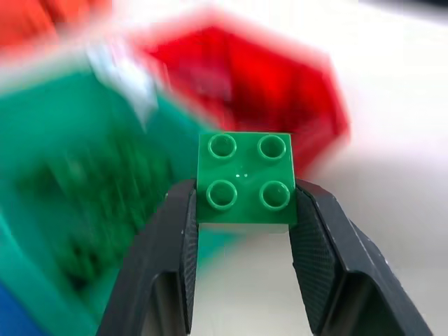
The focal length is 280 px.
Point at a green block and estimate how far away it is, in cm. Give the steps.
Location: (245, 178)
Edge pixels: (197, 178), (294, 178)
Size in pixels = 294 - 197 = 97 px
Actual size ≈ 3.1 cm
Distance from the camera = focal length · actual size / size in pixels = 280 · 3.1 / 97 = 8.9 cm
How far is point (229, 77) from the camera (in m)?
0.304
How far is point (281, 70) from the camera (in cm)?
26.0
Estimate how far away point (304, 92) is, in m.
0.250
